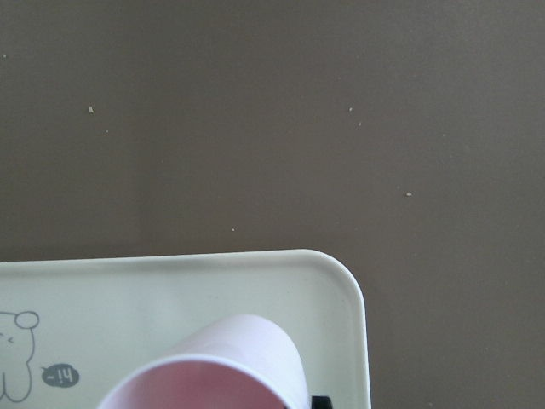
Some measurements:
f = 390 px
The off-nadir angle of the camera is 9°.
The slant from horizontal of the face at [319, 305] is 1°.
